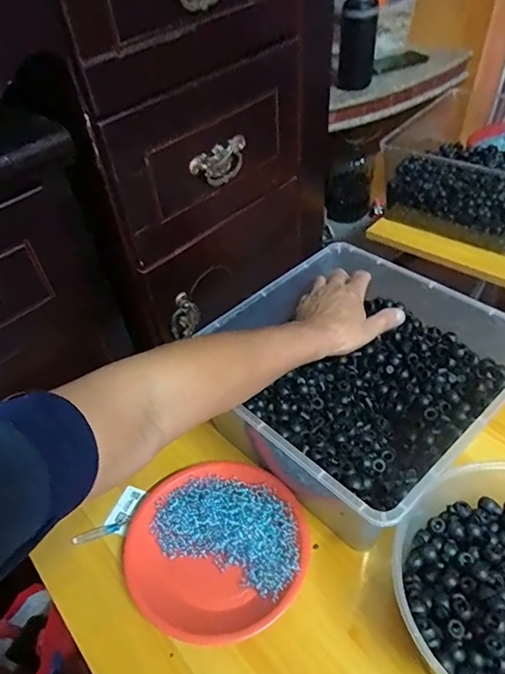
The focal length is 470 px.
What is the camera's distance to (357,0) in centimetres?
119.4

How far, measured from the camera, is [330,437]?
0.494m

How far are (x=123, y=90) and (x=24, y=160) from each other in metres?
0.114

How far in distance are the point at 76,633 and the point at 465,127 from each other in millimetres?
1666

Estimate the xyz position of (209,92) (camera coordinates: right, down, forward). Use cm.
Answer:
(-4.9, -26.8, 55.9)

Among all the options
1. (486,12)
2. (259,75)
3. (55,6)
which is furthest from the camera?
(486,12)

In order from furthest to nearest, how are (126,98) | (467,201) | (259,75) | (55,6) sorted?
1. (467,201)
2. (259,75)
3. (126,98)
4. (55,6)

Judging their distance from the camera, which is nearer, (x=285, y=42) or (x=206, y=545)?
(x=206, y=545)

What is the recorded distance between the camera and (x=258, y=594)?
0.451 m

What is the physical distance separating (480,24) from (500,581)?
1.540 m

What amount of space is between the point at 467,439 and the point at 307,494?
18.6 cm

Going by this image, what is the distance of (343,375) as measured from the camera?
590mm

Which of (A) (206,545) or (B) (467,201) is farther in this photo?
(B) (467,201)

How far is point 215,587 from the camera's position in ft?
1.518

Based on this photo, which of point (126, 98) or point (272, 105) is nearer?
point (126, 98)

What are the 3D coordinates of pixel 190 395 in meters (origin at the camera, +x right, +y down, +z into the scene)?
(-0.049, 0.048, 0.367)

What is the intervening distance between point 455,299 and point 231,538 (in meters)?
0.383

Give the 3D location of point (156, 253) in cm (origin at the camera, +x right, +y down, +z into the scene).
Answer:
(-12.2, -10.2, 60.9)

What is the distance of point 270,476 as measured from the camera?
1.764ft

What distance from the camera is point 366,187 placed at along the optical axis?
71.96 inches

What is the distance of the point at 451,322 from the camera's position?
1.907 ft

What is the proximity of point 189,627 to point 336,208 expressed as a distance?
168.1 centimetres

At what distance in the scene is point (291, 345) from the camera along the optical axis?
0.458 m
